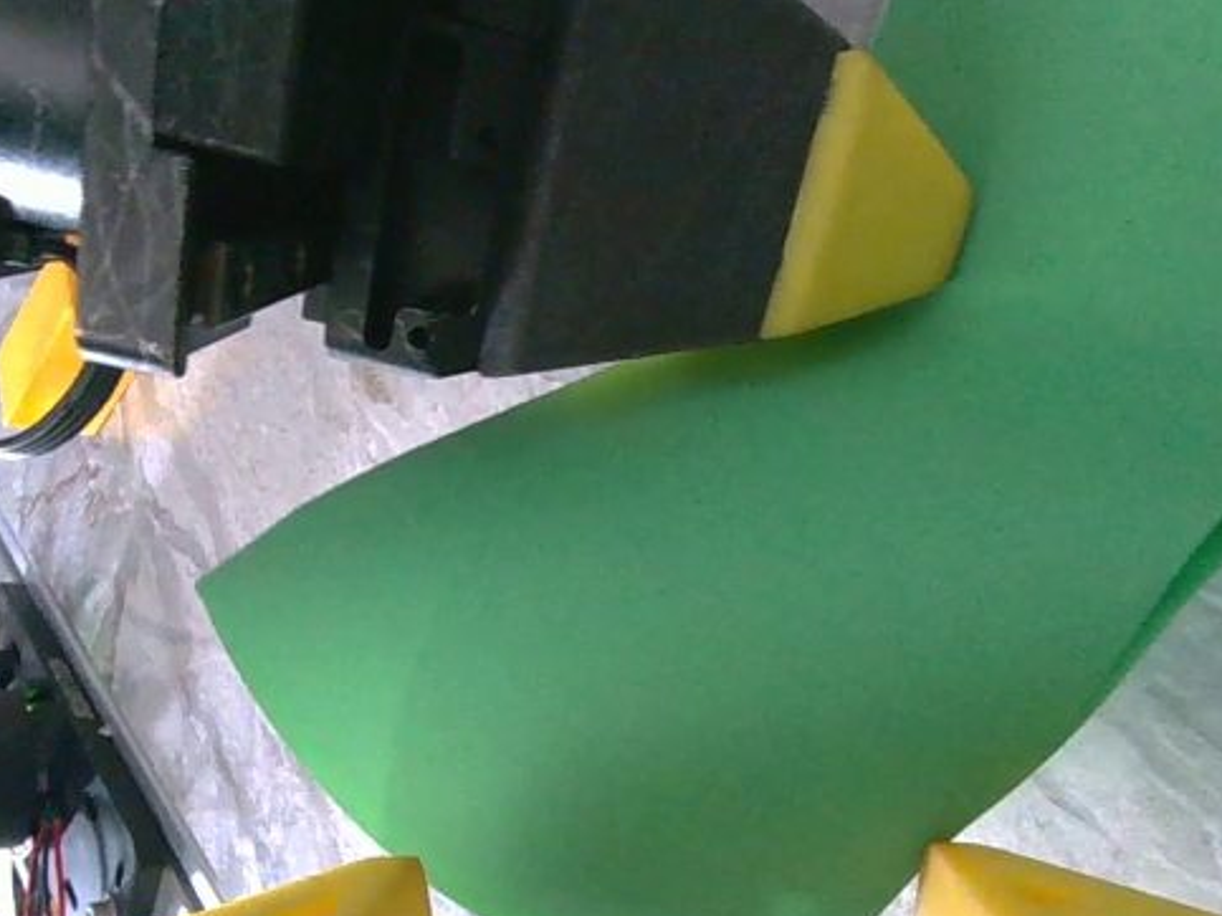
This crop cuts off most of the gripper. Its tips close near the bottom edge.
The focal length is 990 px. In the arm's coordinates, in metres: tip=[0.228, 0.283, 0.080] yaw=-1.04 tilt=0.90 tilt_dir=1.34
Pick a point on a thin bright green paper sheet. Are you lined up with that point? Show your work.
Thin bright green paper sheet: at (686, 643)
Spot straight below the gripper: (752, 876)
Error right in the image: about -0.005 m
Error up in the image: about 0.024 m
Image right, in the arm's axes = (cos(yaw), sin(yaw)) = (cos(-1.04), sin(-1.04)) = (0.506, -0.862)
Image up, in the arm's axes = (-sin(yaw), cos(yaw)) = (0.862, 0.506)
Move = error right * image right + error up * image up = -0.005 * (0.506, -0.862) + 0.024 * (0.862, 0.506) = (0.018, 0.016) m
New position = tip + move = (0.228, 0.283) + (0.018, 0.016) = (0.246, 0.299) m
Distance to move = sqrt(0.018^2 + 0.016^2) = 0.024 m
Lined up (within 0.02 m)? 0.024 >= 0.02, so no
